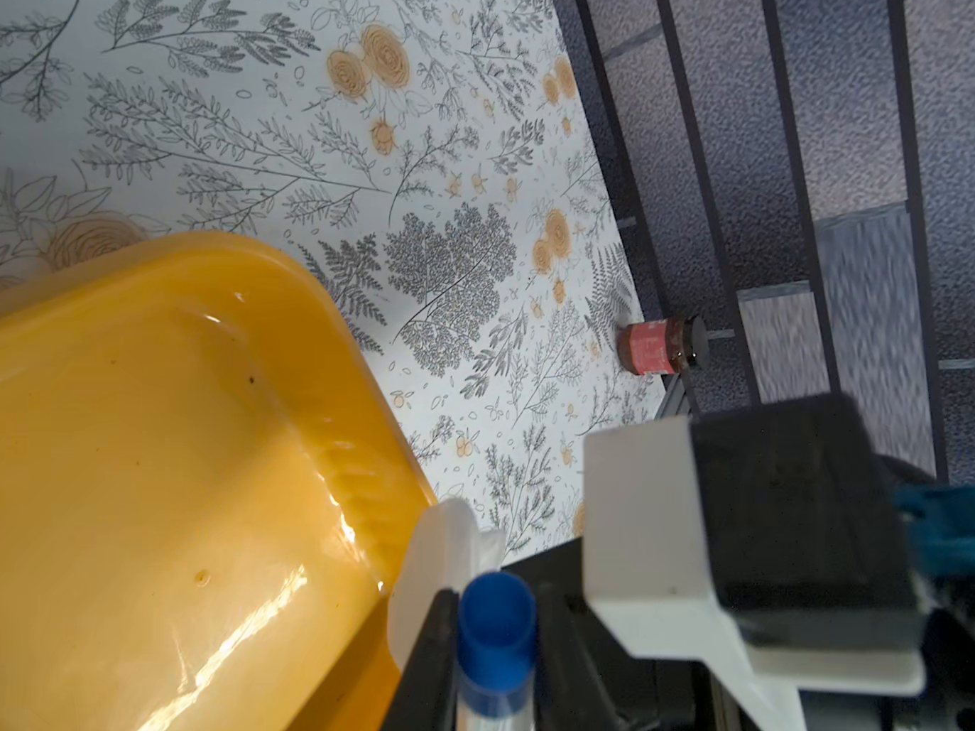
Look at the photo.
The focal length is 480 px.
Query: If the jar slid into the blue cap at (x=499, y=600), which way would the blue cap at (x=499, y=600) get knocked from the camera's view, left or right?
Result: left
Query: A horizontal scan of the image sees the blue cap at (x=499, y=600) before the jar. At which edge, left or right, does the scan finish?
Result: right
Query: When grasped by the same hand, would the jar stick out less far from the fingers than the blue cap at (x=499, y=600)?
Result: no
Query: Suppose you tipped the photo onto its side so its top edge faced right. Which of the blue cap at (x=499, y=600) or the jar would sit nearer the right edge?
Result: the jar
Query: If you need the longer item, which of the blue cap at (x=499, y=600) or the jar should you not choose?
Result: the blue cap
Query: If a horizontal line sweeps up the photo from its bottom edge, which would it touch first, the blue cap at (x=499, y=600) or the jar?
Result: the blue cap
